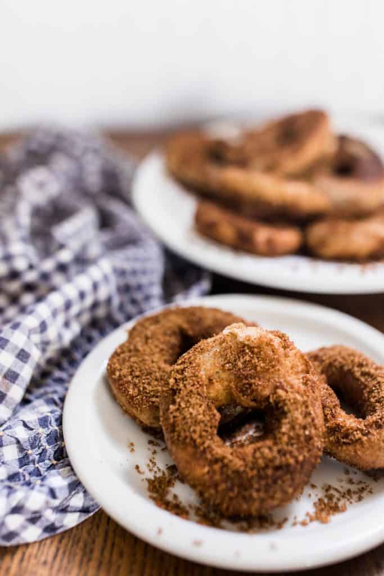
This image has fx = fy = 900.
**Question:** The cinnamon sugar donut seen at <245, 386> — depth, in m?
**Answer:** The camera is 0.449 m from the cinnamon sugar donut seen at <245, 386>.

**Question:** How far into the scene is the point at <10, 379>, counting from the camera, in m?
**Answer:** Roughly 0.499 m.

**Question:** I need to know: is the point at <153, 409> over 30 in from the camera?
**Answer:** No.

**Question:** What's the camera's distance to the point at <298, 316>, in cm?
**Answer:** I'd say 57.3 cm.

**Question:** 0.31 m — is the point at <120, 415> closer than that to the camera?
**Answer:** No.

